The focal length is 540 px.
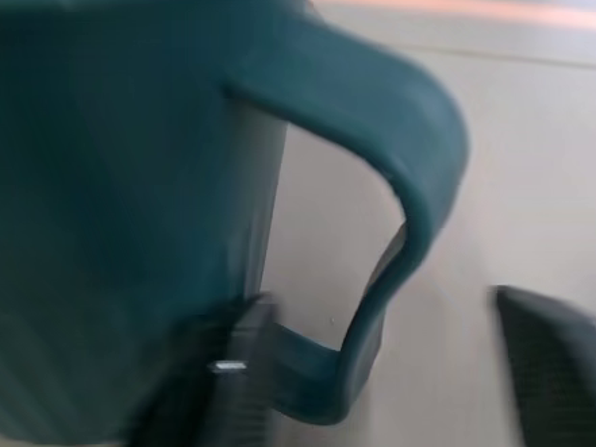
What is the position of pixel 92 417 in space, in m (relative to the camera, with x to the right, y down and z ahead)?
(-0.040, 0.038, 0.105)

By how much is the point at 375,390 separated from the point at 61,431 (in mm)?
66

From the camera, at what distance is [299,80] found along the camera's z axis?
0.209 ft

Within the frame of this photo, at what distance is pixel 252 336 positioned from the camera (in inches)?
3.07

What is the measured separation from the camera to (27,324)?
0.255 feet

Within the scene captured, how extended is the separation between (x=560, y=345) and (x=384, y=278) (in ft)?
0.086

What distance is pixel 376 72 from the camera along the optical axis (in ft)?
0.222

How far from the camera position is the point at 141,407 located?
7.1cm

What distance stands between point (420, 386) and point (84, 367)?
0.070 meters

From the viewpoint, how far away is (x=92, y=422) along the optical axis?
10.6 centimetres

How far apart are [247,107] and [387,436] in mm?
80

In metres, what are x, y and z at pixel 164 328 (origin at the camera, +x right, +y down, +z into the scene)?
(-0.021, 0.017, 0.086)

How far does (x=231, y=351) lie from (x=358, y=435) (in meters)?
0.052

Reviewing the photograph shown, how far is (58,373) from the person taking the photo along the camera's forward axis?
0.089 m

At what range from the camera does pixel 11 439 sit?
108 mm

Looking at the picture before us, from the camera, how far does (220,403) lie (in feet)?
0.215

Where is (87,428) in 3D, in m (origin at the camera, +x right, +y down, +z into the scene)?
(-0.043, 0.042, 0.108)
